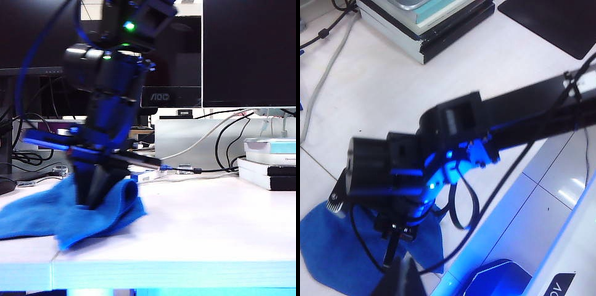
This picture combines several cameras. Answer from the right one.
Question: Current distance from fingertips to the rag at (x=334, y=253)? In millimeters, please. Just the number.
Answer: 389

